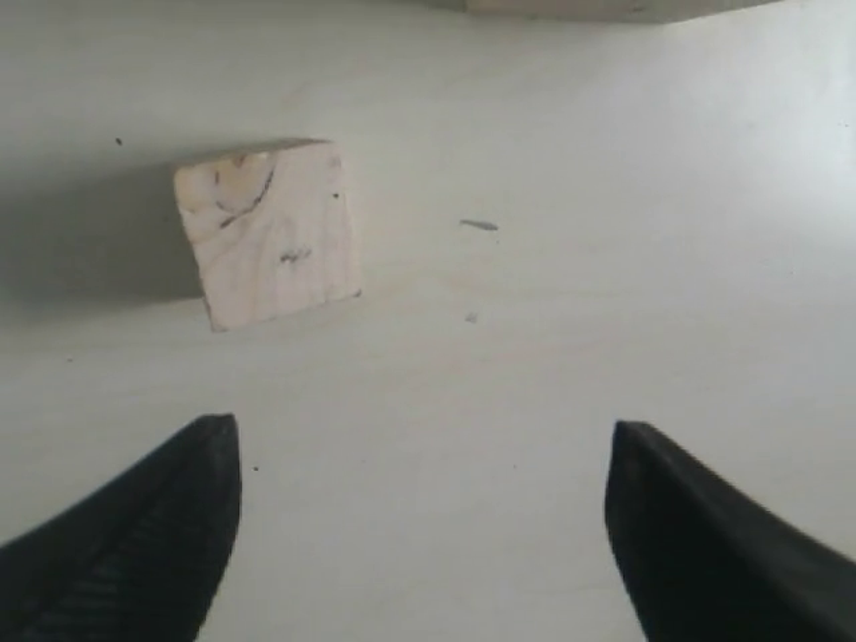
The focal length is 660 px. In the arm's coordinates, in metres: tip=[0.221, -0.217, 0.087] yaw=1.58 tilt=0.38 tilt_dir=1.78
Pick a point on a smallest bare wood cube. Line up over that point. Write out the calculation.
Smallest bare wood cube: at (265, 220)
Where the gripper would land: (317, 310)
Gap right in the image ≈ -0.020 m
Gap up in the image ≈ 0.036 m
Image right, in the arm's axes = (cos(yaw), sin(yaw)) = (cos(1.58), sin(1.58)) = (-0.009, 1.000)
Image up, in the arm's axes = (-sin(yaw), cos(yaw)) = (-1.000, -0.009)
Move = gap right · image right + gap up · image up = -0.020 · (-0.009, 1.000) + 0.036 · (-1.000, -0.009) = (-0.036, -0.020) m
Goal = tip + move = (0.221, -0.217) + (-0.036, -0.020) = (0.185, -0.237) m
Distance to move = √((-0.036)² + (-0.020)²) = 0.041 m
Lined up before the move (within 0.02 m)? 0.041 ≥ 0.02, so no
